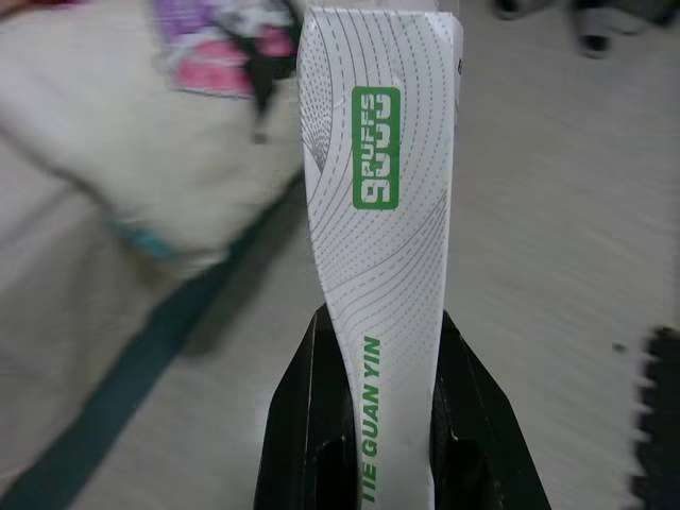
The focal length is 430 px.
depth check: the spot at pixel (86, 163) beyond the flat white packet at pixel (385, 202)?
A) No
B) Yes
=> B
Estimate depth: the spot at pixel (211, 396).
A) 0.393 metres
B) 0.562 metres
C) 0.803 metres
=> C
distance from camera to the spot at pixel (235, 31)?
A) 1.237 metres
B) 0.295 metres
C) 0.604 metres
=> C
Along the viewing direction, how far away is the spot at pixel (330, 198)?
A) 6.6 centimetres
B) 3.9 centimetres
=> A
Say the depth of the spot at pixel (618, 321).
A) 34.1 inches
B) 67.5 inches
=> A
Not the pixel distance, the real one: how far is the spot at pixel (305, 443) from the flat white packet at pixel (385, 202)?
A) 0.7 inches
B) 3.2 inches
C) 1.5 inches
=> C
